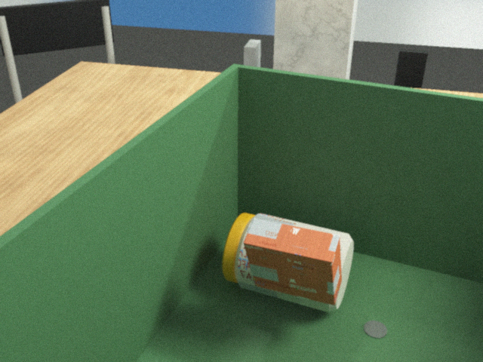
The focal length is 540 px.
**Question:** depth from camera for the coin at (375, 329)
Use m. Digits only.
**Answer:** 0.556

**Question:** Find the distance between point (155, 255) and the camera. Use m. Digits only.
**Answer:** 0.514

**Question:** closer one? the box at (294, 260) / point (293, 299)
**Answer:** box at (294, 260)

**Question:** Depth-wise, which is further back, point (238, 133) or point (146, 311)?
**Answer:** point (238, 133)

**Question:** Work out how far the coin at (375, 329) is from point (155, 255). Use m. Digits only.
**Answer:** 0.239

**Question:** Distance of point (206, 188) from the lens, in m? Digits only.
**Answer:** 0.597

**Question:** Point (185, 347) — depth, in m? Digits only.
**Answer:** 0.536

**Question:** What's the camera depth reading for point (360, 126), in m? Digits only.
**Answer:** 0.588

